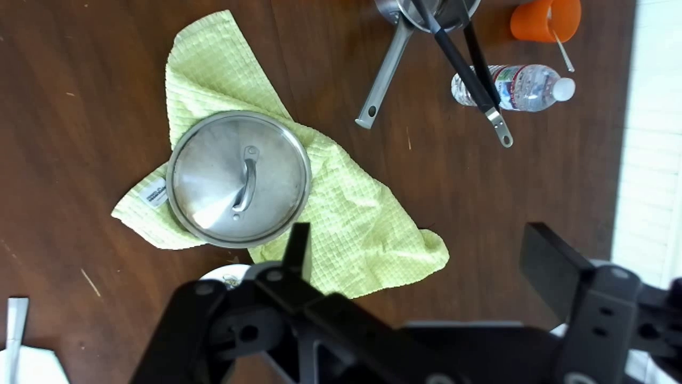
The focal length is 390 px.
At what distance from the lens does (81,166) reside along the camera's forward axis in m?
0.462

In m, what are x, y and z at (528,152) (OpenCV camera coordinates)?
(0.369, -0.084, 0.777)

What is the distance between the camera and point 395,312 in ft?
2.417

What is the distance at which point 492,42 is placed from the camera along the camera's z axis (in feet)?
2.202

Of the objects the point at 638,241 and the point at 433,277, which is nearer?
the point at 433,277

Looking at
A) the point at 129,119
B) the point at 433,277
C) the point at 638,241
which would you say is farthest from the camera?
the point at 638,241

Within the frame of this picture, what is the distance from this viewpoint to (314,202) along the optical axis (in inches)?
23.11

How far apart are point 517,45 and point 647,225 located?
57.3 centimetres

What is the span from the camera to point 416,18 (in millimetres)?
518

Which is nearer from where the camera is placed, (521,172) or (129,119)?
(129,119)

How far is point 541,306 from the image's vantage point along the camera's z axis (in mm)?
933

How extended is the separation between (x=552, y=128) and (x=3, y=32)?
33.88 inches

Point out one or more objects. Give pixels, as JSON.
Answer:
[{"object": "bowl", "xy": [213, 274]}]

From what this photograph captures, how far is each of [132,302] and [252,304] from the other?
1.650 feet

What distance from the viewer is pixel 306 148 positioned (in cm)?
55.2

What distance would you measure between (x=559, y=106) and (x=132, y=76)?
0.753m

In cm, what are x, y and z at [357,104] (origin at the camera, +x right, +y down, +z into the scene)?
(2.2, -13.6, 59.2)

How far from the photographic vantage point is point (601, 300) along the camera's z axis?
97mm
